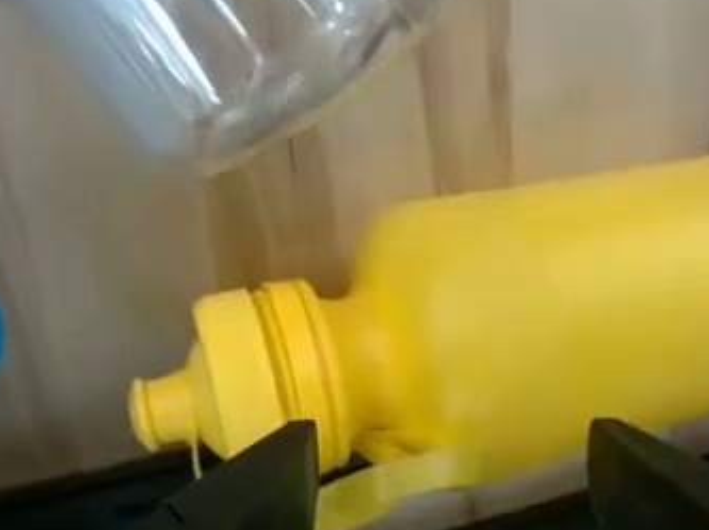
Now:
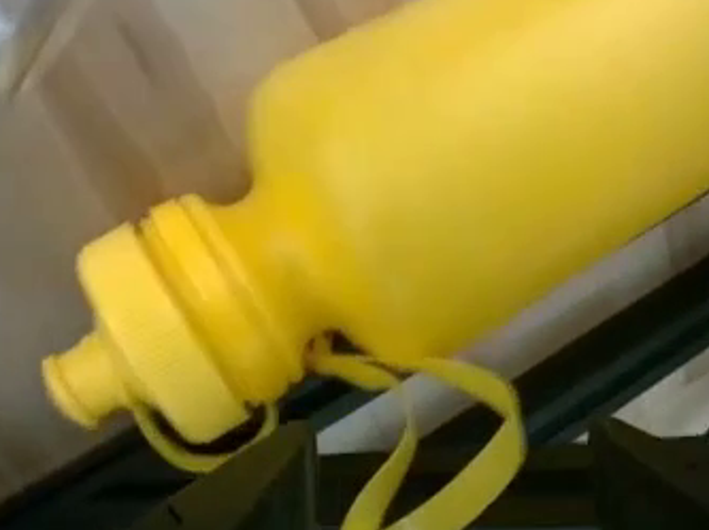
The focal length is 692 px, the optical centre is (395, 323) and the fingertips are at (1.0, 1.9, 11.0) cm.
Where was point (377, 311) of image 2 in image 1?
[430, 422]
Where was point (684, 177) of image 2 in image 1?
out of view
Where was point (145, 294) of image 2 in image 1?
[249, 352]
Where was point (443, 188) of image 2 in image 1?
[519, 340]
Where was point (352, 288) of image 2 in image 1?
[418, 395]
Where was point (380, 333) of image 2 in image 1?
[425, 440]
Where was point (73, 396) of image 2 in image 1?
[150, 422]
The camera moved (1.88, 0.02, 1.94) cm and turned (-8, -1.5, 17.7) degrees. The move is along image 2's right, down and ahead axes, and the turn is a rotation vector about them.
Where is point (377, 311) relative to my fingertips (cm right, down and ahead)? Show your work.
Same point in image 1: (430, 422)
Lens distortion: small
With the camera's turn undone = (430, 422) rotated by (8, 1.5, -17.7) degrees = (461, 308)
Parallax in x = 461 - 377 = 84 px
Pixels from centre = 461 - 395 = 66 px
Depth = (focal length * move right - pixels from centre * move ahead) / parallax = (692 * 1.88 - 66 * 1.94) / 84 = (1300.96 - 128.04) / 84 = 1172.92 / 84 = 14.0 cm
Right of the camera = (x - centre x) * depth / focal length = (377 - 395) * 14.0 / 692 = -0.4 cm
Down from the camera = (y - centre y) * depth / focal length = (311 - 323) * 14.0 / 692 = -0.2 cm
Offset = (right, down, depth) - fingertips = (-0.4, -0.2, 14.0) - (1.0, 1.9, 11.0) = (-1.4, -2.1, 3.0) cm
Is that point where the fingertips would close? no
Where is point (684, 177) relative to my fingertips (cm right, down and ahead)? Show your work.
Same point in image 1: out of view, so can't triangulate
Depth ≈ 15.1 cm
Right of the camera = (x - centre x) * depth / focal length = (684 - 395) * 15.1 / 692 = 6.3 cm
Down from the camera = (y - centre y) * depth / focal length = (177 - 323) * 15.1 / 692 = -3.2 cm
Offset = (right, down, depth) - fingertips = (6.3, -3.2, 15.1) - (1.0, 1.9, 11.0) = (5.3, -5.1, 4.1) cm
Is that point where the fingertips would close? no
